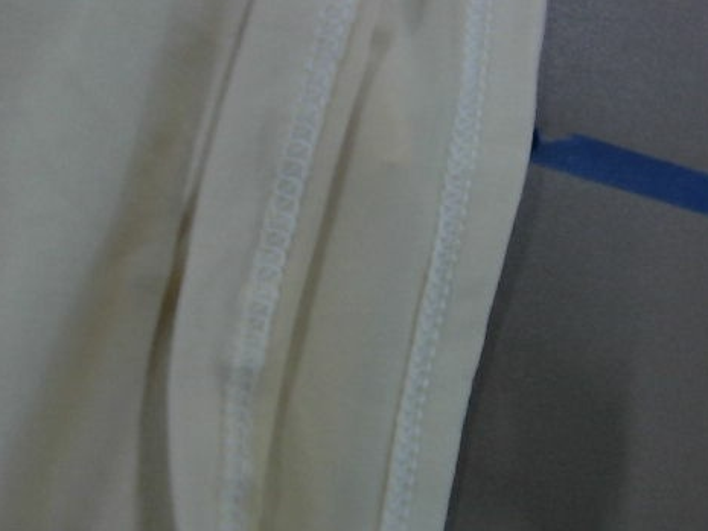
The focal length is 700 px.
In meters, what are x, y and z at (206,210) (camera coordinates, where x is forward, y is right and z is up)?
(0.149, -0.031, 0.011)

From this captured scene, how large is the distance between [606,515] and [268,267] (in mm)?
99

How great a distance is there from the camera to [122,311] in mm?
146

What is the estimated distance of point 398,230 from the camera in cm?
15.5

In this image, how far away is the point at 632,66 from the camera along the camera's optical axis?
170 mm

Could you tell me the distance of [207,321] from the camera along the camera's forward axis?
14.7cm

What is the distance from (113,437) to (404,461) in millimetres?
61

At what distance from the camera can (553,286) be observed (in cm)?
16.4

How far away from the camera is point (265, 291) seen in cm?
14.7

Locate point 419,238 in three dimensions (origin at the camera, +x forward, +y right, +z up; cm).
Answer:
(15.6, 1.5, 0.6)

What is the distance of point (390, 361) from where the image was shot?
0.503 feet

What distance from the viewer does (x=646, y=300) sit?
16.7 centimetres

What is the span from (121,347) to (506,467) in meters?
0.089

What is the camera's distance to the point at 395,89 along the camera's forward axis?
157 millimetres

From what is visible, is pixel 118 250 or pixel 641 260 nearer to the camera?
pixel 118 250

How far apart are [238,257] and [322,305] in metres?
0.021

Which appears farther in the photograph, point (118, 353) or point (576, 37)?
point (576, 37)

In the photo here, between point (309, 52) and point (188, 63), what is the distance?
0.026 metres

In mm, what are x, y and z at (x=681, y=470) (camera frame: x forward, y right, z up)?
(166, 80, -50)

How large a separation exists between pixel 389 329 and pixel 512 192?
0.140 feet
